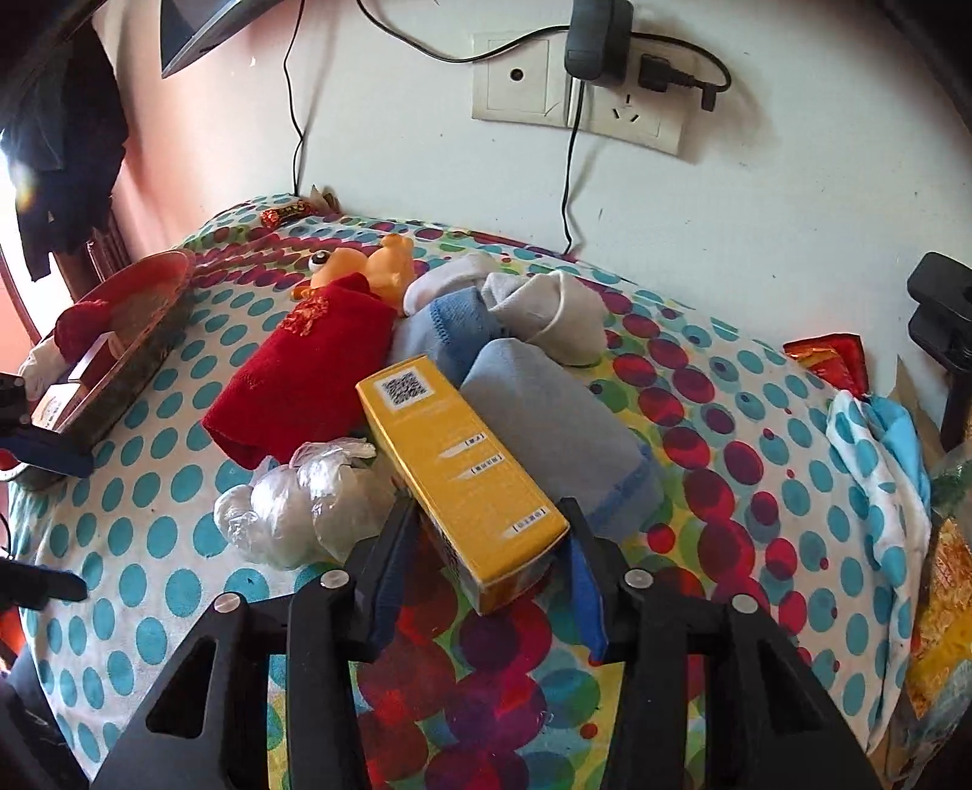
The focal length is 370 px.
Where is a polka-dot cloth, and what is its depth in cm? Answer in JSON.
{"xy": [764, 514], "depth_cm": 14.4}
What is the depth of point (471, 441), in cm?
11.3
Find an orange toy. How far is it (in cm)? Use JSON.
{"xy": [389, 270], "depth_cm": 20.8}
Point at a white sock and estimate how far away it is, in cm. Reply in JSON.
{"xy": [471, 270], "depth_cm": 19.0}
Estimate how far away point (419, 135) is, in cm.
27.5
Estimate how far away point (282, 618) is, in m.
0.067
